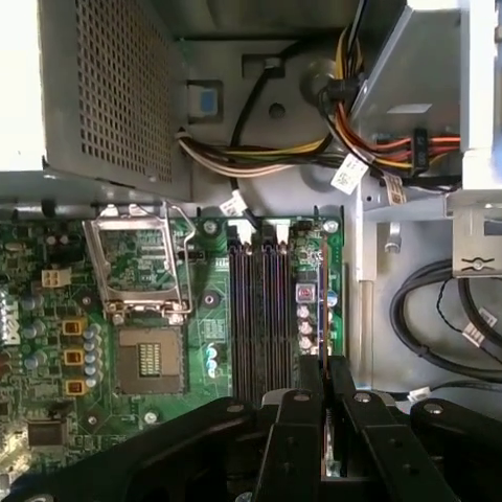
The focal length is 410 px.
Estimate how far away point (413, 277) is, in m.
0.260
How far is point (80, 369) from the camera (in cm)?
25.1
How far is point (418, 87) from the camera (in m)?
0.158
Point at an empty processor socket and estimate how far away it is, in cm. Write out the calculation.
Pixel: (147, 356)
Opposite edges: (117, 361), (182, 361)
Size in the image = 182 - 117 = 65 px
True size ≈ 3.9 cm
Distance from the camera = focal length * true size / size in the image = 410 * 3.9 / 65 = 24.6 cm
